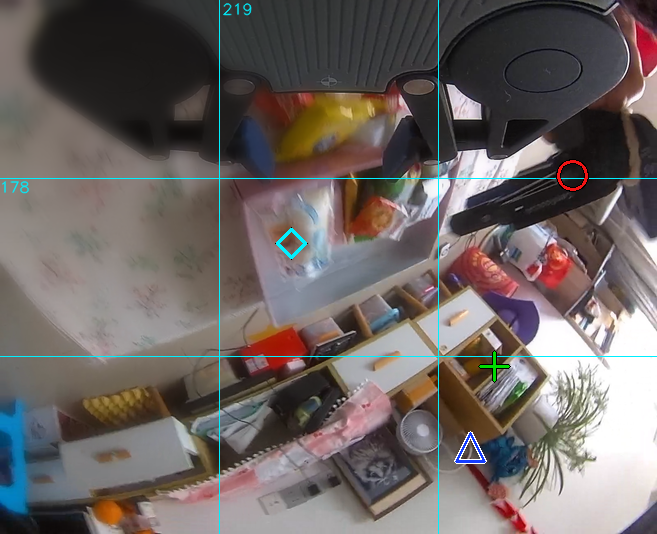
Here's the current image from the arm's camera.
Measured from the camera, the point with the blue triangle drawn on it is 971 millimeters away.
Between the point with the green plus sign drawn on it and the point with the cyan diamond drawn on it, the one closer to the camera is the point with the cyan diamond drawn on it.
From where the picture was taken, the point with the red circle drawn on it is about 138 millimeters away.
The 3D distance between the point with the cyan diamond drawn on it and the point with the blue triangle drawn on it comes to 1228 millimeters.
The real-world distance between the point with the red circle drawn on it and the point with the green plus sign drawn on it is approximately 1286 millimeters.
